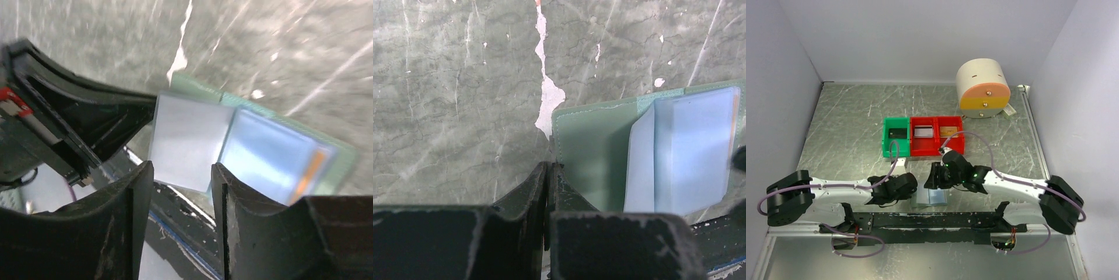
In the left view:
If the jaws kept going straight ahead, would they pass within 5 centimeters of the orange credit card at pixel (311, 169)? Nope.
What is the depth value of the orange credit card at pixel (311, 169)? Approximately 16 centimeters.
